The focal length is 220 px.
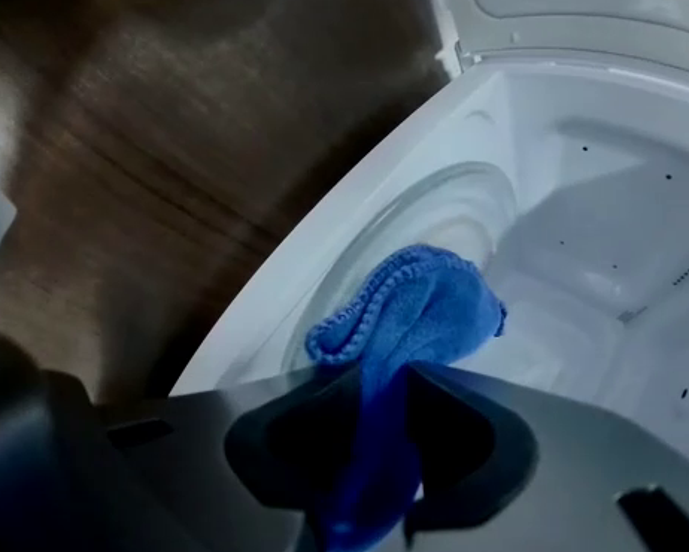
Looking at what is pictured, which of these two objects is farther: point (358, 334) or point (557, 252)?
point (557, 252)

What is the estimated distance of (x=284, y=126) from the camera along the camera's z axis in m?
0.10

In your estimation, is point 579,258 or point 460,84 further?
point 579,258

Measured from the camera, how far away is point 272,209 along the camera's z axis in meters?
0.11

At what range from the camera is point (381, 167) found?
0.09 metres

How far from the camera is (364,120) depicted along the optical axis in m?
0.11

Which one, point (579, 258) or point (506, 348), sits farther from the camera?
point (506, 348)

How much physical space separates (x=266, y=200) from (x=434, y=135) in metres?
0.09

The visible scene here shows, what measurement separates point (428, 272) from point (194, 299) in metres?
0.12

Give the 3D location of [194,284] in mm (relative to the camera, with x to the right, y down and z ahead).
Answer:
(-77, 5, 109)

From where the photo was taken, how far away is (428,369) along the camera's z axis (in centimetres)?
9.2

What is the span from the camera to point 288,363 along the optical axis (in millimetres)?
102

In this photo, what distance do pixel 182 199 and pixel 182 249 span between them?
0.079 ft

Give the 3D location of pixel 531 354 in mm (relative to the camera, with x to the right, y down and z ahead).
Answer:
(224, 104, 215)

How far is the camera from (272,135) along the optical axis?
0.10 metres

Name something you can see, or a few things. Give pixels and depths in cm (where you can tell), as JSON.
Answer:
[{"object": "round glass turntable plate", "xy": [403, 212]}, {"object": "crumpled blue microfibre cloth", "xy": [410, 305], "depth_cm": 10.6}]

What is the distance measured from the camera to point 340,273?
0.309 ft

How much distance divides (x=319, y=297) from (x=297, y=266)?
16 millimetres
